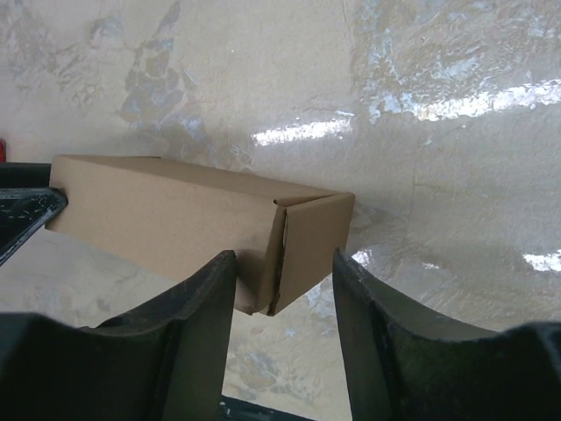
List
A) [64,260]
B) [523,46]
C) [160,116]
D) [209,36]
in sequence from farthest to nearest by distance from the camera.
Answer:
[64,260]
[160,116]
[209,36]
[523,46]

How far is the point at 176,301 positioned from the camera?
0.089 meters

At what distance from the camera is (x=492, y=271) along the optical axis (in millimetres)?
193

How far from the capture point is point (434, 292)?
210mm

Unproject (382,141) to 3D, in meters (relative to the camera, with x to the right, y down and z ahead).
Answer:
(0.058, -0.046, 0.212)

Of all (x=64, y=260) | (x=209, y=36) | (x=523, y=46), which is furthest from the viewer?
(x=64, y=260)

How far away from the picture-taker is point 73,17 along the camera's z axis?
33.5cm

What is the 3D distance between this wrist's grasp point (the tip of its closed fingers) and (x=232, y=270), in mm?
26

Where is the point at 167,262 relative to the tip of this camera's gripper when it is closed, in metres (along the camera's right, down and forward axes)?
(-0.059, 0.006, 0.023)

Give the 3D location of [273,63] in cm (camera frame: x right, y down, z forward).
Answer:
(-0.9, -10.6, 23.9)

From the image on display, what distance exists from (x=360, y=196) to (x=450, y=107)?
0.238 ft

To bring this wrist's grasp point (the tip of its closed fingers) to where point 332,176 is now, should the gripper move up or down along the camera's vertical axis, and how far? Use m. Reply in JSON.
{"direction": "up", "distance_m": 0.044}

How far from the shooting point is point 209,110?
0.271 m

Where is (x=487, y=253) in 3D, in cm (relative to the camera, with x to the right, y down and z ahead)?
(11.3, 2.1, 19.3)

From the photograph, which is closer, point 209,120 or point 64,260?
point 209,120

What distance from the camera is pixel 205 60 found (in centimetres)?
26.6

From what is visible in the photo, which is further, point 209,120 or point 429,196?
point 209,120

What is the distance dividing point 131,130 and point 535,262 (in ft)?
1.072

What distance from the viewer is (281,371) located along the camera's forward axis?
27.6 centimetres

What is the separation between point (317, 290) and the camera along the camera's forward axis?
0.249m

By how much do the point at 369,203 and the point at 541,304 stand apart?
108 millimetres

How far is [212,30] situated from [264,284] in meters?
0.209

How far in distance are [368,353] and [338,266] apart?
0.158ft

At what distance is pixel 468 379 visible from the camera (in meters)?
0.045

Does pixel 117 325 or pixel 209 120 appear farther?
pixel 209 120

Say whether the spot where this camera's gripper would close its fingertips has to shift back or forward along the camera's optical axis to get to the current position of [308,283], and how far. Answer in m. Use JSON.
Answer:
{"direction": "forward", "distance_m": 0.036}

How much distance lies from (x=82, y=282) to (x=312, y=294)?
294mm
